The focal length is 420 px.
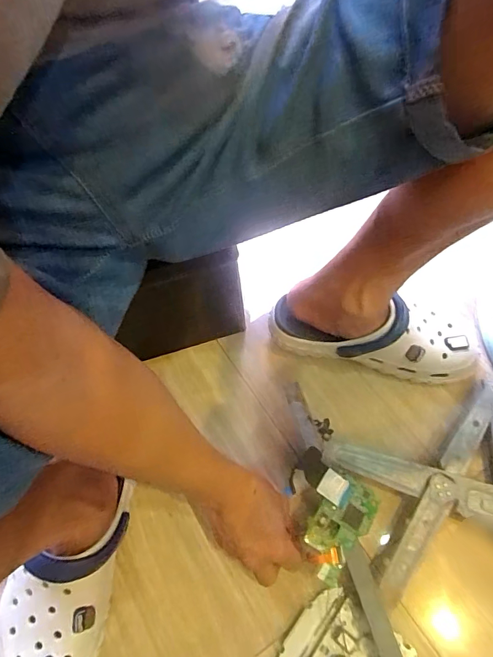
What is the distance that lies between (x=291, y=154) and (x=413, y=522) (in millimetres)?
404

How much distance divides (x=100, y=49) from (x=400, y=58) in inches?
7.70

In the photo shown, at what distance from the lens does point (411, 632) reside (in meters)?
0.433

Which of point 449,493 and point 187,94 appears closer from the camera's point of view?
point 187,94

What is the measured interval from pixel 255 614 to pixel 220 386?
10.55 inches

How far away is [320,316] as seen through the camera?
0.515 meters

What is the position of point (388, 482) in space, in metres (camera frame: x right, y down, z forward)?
(0.163, 0.177, 0.480)

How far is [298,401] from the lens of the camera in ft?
1.679

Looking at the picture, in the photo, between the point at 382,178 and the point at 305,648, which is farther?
the point at 305,648

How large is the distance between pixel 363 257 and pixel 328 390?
204mm

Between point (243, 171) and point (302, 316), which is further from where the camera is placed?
point (302, 316)

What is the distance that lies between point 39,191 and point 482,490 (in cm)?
53.1

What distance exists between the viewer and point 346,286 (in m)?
0.465

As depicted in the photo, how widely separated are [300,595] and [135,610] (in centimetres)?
18.4

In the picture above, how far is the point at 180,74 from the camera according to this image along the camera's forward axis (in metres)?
0.299

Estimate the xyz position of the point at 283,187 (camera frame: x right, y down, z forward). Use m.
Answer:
(0.029, -0.114, 0.336)

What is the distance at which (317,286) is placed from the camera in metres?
0.511

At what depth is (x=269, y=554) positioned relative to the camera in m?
0.409

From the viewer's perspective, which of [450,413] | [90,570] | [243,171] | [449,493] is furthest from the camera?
[450,413]

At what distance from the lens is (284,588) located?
0.458m

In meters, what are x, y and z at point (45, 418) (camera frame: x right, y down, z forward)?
(-0.112, 0.050, 0.232)

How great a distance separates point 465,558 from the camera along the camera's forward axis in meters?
0.457

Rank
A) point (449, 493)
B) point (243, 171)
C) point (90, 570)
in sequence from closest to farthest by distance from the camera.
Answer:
point (243, 171) < point (90, 570) < point (449, 493)
